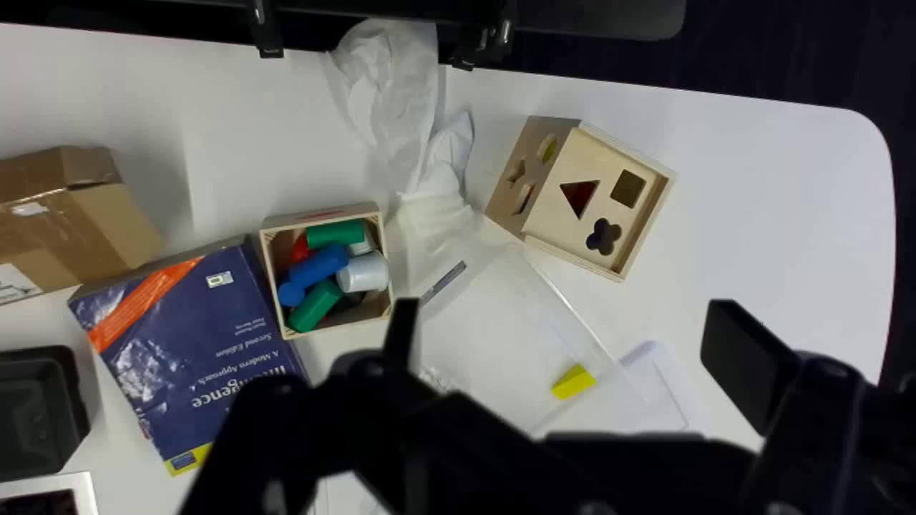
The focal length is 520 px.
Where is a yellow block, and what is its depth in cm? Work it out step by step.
Position in the image: (573, 383)
Endpoints: (558, 398), (586, 370)
Apparent size = sqrt((586 - 558)^2 + (398 - 370)^2) = 40 px
Actual size: about 6.3 cm
Depth = focal length * actual size / apparent size = 520 * 6.3 / 40 = 81.9 cm
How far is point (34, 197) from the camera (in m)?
0.47
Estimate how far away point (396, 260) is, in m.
0.68
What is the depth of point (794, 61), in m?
1.76
